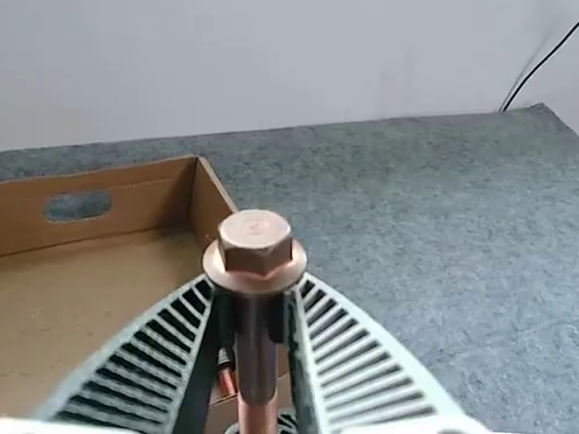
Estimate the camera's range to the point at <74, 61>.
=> 41.7 cm
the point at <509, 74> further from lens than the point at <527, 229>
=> Yes
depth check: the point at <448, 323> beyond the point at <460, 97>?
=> No
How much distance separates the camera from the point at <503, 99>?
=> 65.8 cm
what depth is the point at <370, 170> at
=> 51.9 cm
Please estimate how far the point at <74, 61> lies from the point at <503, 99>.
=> 49.7 cm
